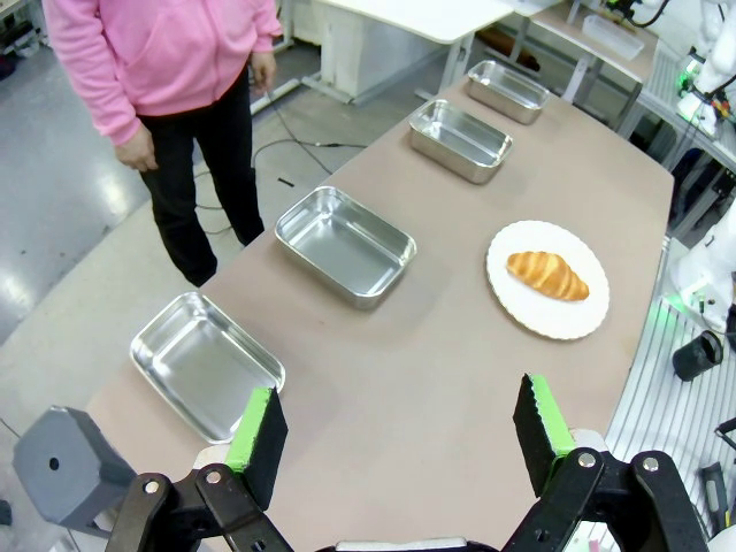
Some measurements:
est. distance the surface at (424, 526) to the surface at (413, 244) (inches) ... 15
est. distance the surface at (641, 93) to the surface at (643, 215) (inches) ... 43
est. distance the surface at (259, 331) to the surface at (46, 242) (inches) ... 71
